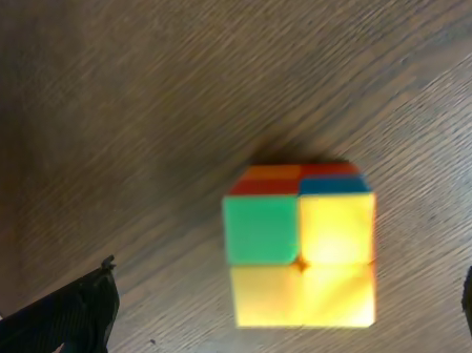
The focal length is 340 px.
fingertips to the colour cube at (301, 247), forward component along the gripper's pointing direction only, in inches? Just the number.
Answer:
0.9
